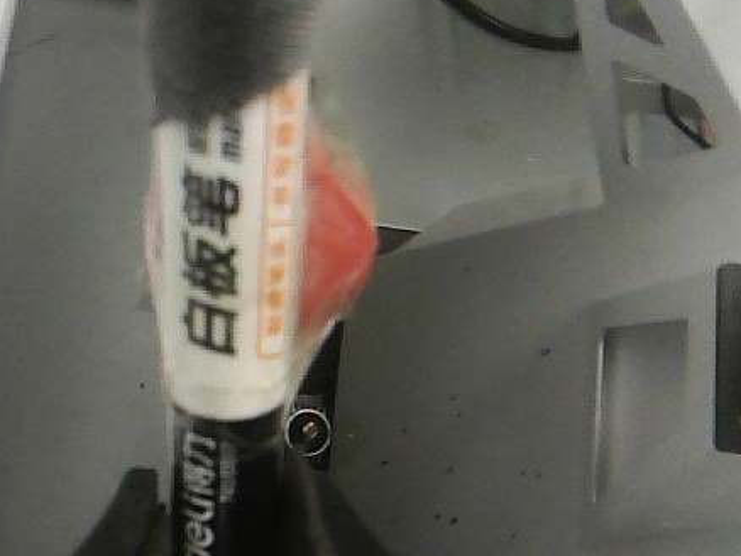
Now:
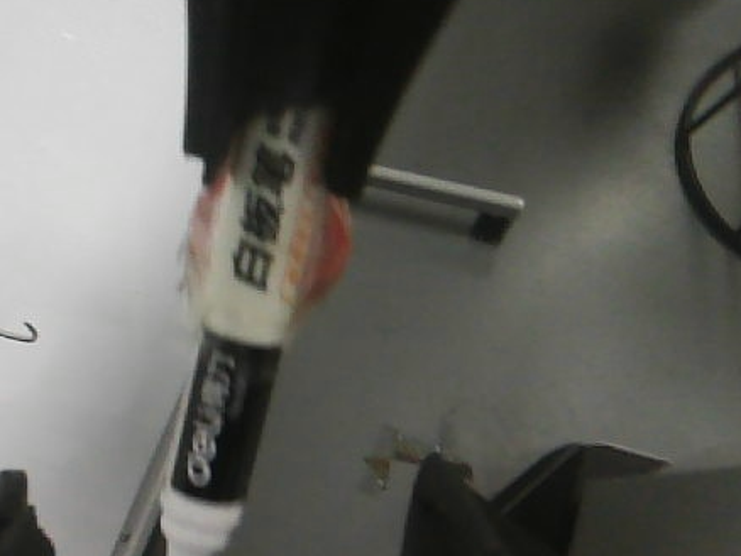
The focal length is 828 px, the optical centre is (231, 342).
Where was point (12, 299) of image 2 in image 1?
out of view
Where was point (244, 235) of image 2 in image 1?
moved
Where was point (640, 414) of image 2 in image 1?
[387, 185]
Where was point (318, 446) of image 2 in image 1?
[89, 271]
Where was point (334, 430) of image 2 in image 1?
[102, 250]
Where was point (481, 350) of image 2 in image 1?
hidden
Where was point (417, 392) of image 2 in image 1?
hidden
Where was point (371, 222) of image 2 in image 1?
[100, 12]
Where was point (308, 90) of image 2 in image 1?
moved
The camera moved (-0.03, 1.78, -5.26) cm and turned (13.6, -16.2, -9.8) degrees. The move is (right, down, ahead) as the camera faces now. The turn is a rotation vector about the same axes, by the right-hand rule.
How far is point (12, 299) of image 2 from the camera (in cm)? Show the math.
Match in image 1: out of view, so can't triangulate
Depth by eye ≈ 36.8 cm
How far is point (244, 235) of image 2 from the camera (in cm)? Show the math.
Match in image 1: it moved, so can't triangulate
Depth by eye ≈ 13.2 cm
